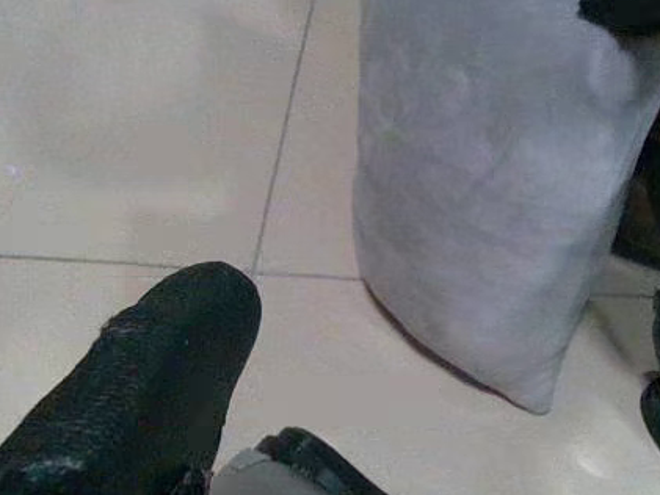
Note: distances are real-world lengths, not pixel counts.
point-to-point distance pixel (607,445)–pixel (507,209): 29.5cm
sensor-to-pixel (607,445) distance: 58.9cm
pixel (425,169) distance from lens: 47.9cm
